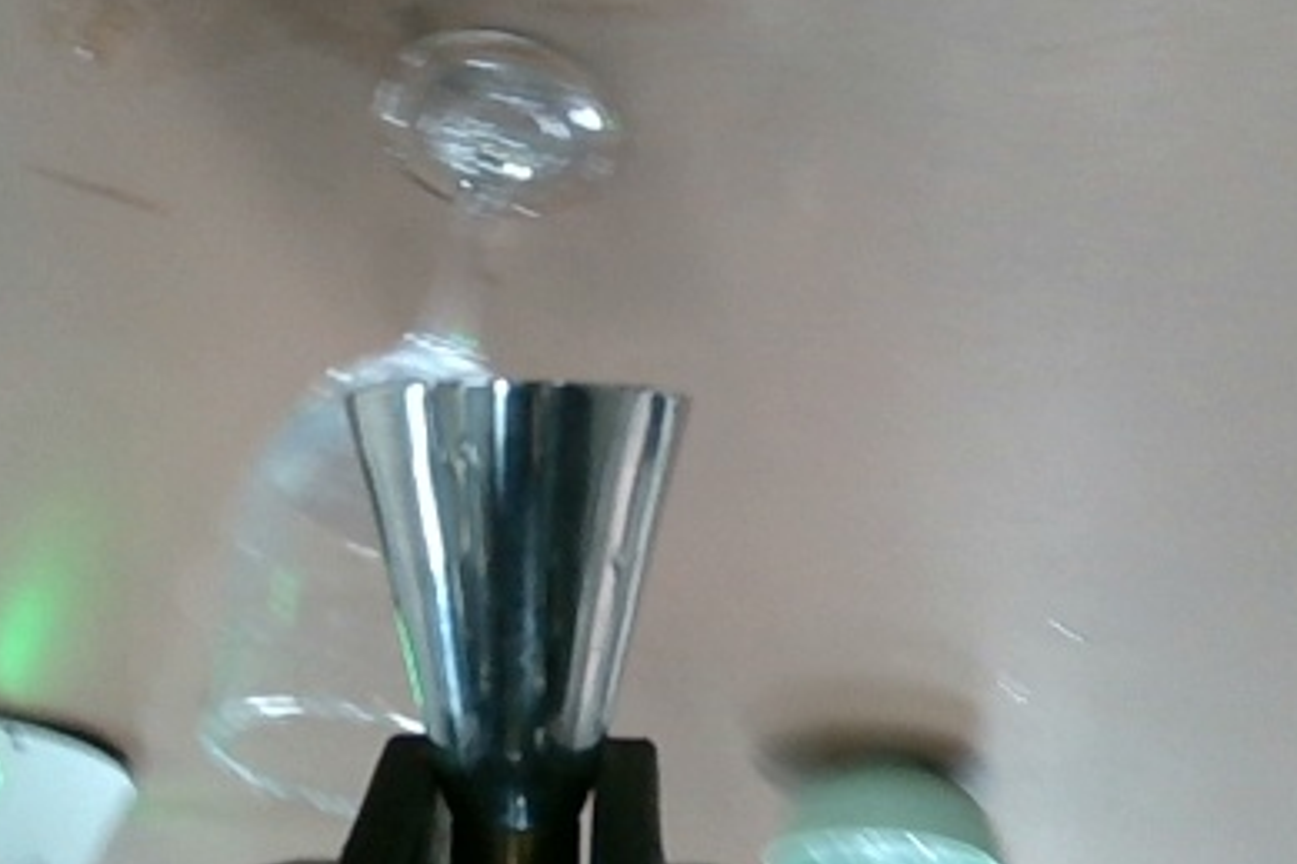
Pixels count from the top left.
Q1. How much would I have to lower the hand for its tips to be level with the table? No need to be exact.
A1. 24 centimeters

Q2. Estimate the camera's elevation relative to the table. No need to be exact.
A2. 28 centimeters

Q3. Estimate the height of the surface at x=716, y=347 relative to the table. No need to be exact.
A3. 0 centimeters

